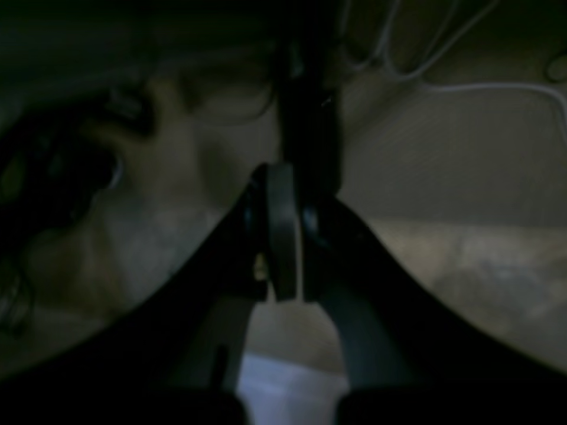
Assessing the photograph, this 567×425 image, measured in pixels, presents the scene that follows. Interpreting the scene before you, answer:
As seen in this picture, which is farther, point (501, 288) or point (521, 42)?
point (501, 288)

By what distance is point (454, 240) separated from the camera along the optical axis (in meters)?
0.701

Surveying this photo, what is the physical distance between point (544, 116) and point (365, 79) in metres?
0.305

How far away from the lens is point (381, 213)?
0.728 meters

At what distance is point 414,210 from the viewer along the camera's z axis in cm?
69.6

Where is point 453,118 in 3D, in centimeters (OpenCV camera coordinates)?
(30.7, -17.0, 57.4)

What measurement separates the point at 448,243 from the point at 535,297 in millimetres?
233

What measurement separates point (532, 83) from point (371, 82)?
0.256 metres

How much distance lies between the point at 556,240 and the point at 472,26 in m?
0.449

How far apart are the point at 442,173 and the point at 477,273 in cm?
26.7

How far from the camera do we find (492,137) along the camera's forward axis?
1.863 feet

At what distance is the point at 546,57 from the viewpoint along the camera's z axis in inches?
18.89

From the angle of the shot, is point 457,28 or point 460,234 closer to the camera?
point 457,28

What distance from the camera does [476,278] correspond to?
73.1cm

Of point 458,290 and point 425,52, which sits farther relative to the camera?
point 458,290

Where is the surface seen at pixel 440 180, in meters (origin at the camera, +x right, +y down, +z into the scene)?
(0.319, -0.064, 0.644)

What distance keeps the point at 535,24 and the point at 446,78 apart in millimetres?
134

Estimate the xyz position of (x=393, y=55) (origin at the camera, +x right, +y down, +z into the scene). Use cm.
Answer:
(18.8, -26.8, 54.5)

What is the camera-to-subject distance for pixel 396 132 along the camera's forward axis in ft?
2.048

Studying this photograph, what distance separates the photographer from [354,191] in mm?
714

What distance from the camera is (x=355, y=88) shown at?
60.0cm
